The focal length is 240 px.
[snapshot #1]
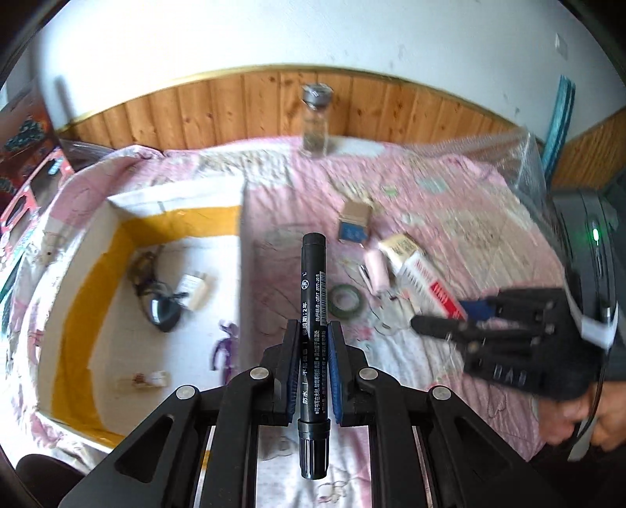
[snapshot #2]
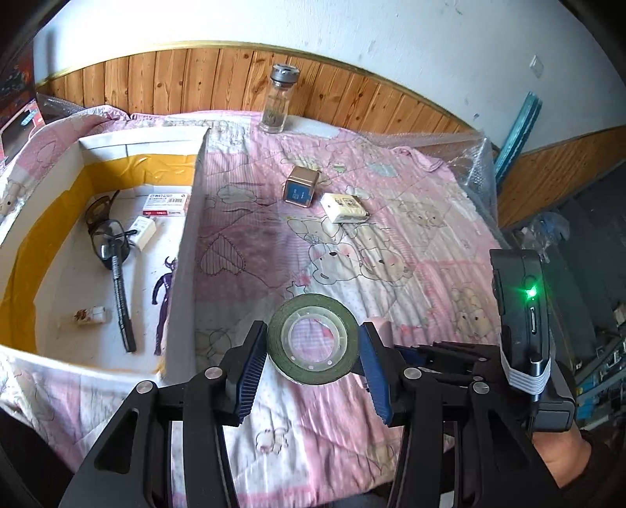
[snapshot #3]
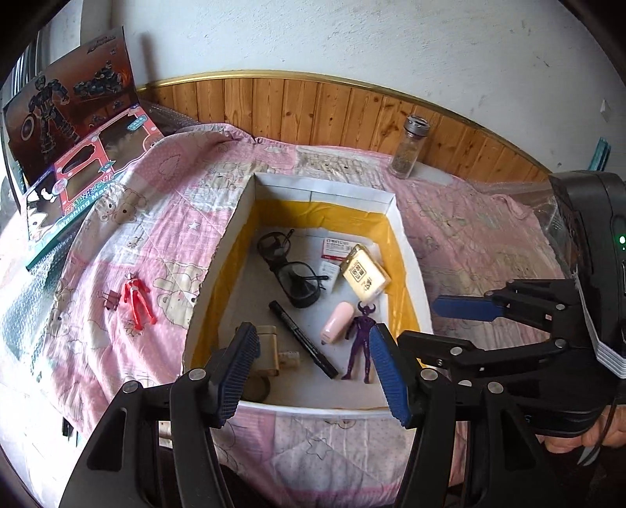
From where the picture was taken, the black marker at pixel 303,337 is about 12.2 inches away.
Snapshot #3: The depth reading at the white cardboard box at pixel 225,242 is 10.3 inches.
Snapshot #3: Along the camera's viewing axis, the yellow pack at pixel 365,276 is 13.5 inches out.
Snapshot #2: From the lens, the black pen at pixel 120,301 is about 7.7 inches away.
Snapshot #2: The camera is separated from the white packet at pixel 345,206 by 15.1 inches.
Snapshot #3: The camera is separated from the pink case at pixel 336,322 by 11.9 inches.
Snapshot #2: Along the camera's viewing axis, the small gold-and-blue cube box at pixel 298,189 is 14.8 inches out.
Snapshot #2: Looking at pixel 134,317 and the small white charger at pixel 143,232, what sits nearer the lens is pixel 134,317.
